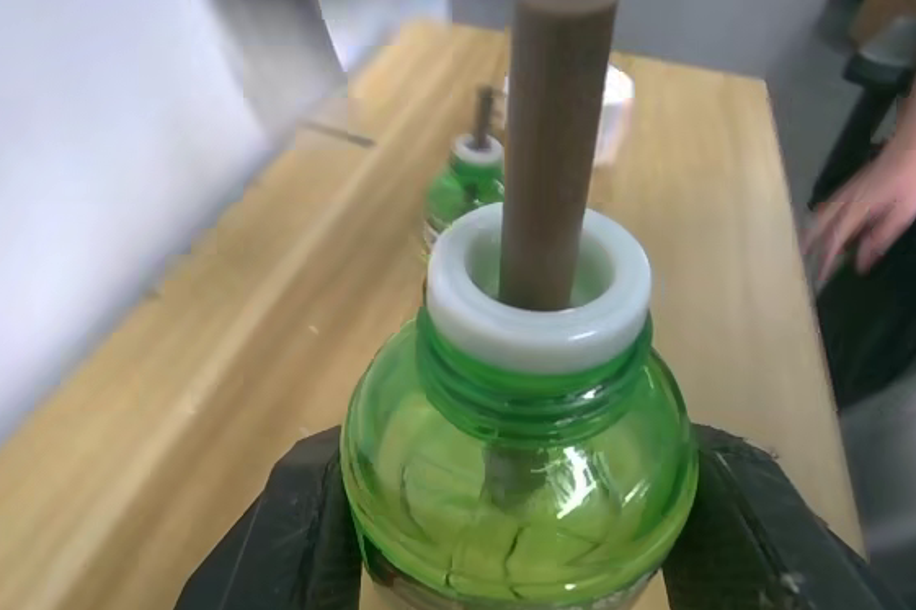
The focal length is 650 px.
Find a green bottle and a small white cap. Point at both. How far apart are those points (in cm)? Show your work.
Green bottle: at (520, 446), depth ~ 6.5 cm
Small white cap: at (580, 336), depth ~ 5.8 cm
Gap across the image ~ 1.2 cm
Depth gap = 6.5 - 5.8 = 0.7 cm
Distance = sqrt(gap across the image**2 + depth gap**2) = sqrt(1.2**2 + 0.7**2) = 1.4 cm
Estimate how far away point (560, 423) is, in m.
0.064
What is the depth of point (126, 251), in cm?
28.1
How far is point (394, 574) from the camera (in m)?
0.073
